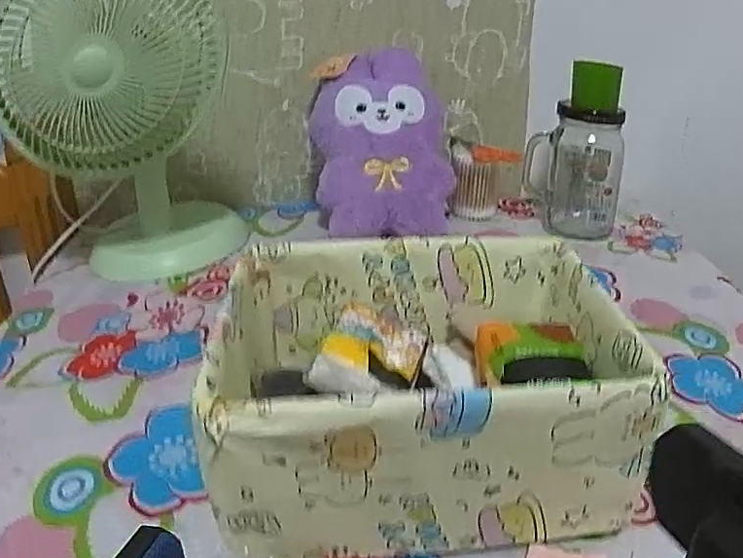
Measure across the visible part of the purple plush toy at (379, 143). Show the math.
Actual size ≈ 12.6 cm
Opposite edges: (320, 150), (444, 137)
Apparent size = √((444 - 320)² + (150 - 137)²) = 125 px
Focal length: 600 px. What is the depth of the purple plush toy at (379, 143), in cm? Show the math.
Depth = focal length × actual size / apparent size = 600 × 12.6 / 125 = 60.5 cm
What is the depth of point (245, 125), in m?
0.626
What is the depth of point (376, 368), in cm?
28.1
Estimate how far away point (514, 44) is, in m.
0.622
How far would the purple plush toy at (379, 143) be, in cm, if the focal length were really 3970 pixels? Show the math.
Depth = focal length × actual size / apparent size = 3970 × 12.6 / 125 = 400.2 cm
